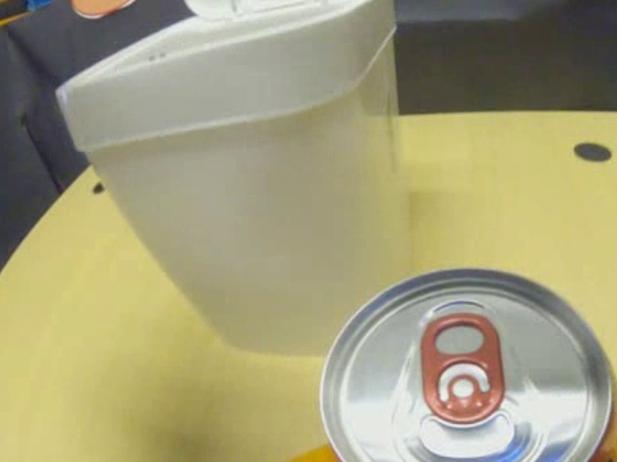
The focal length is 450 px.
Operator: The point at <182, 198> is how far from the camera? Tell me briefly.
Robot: Close to 0.273m.
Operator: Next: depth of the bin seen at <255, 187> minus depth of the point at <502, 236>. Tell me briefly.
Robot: I'd say -0.166m.
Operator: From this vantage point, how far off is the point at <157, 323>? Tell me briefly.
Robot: The point at <157, 323> sits about 0.471m away.
